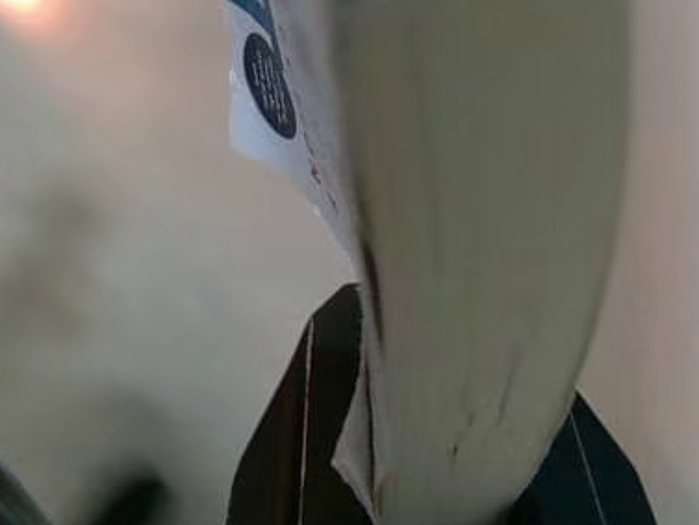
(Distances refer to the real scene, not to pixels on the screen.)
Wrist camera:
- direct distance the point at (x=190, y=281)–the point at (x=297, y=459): 766 millimeters
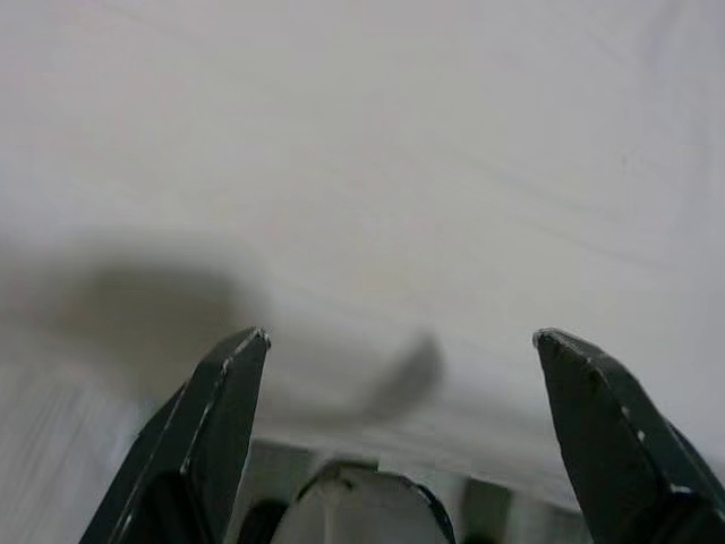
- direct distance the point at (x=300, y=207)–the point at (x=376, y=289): 37 millimeters
